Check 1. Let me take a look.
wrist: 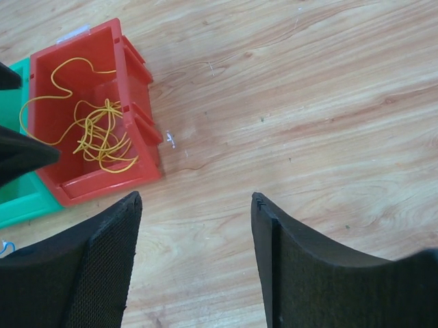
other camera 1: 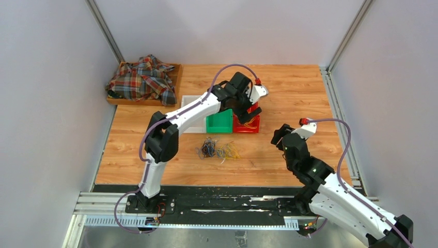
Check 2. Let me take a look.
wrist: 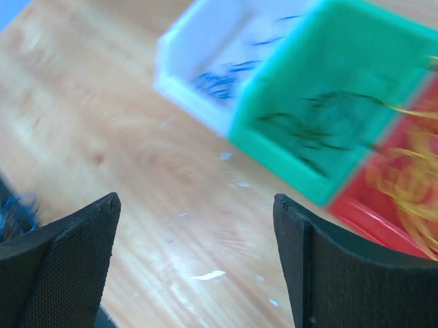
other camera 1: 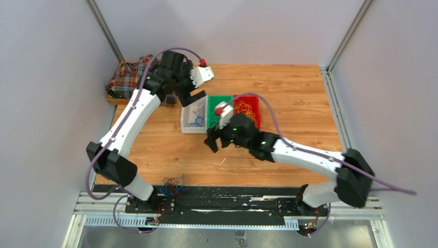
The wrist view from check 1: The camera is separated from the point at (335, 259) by 69 millimetres.
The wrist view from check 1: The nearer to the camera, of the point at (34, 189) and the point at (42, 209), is the point at (42, 209).
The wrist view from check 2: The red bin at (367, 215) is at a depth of 262 millimetres.
